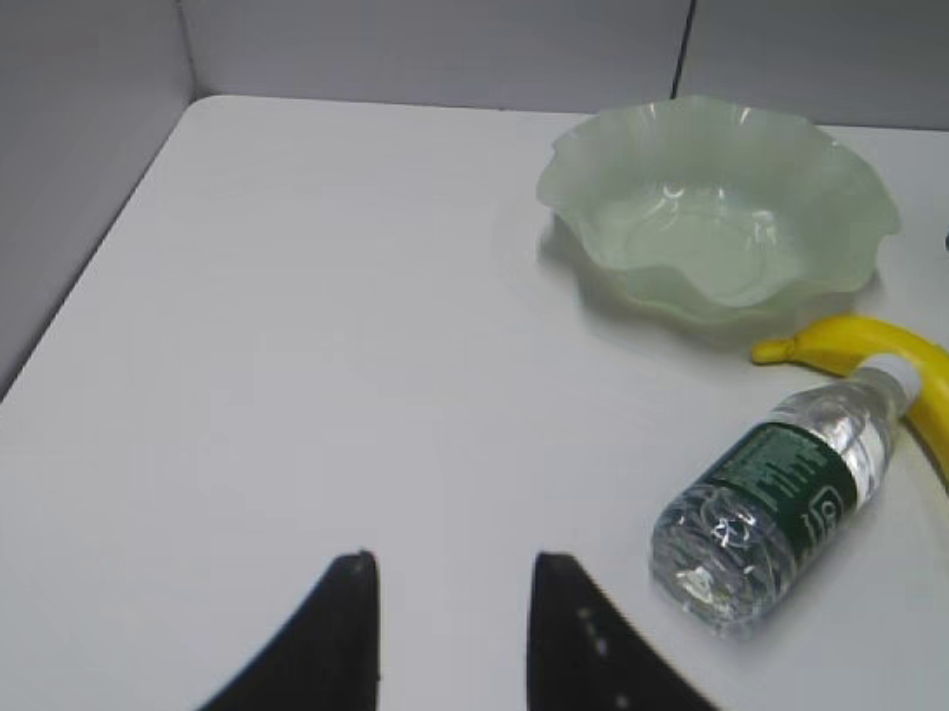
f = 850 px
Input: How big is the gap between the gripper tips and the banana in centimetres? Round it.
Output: 41
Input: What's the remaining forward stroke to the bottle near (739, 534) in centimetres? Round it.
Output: 21
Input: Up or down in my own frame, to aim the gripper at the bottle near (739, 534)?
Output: down
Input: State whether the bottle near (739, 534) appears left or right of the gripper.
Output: right
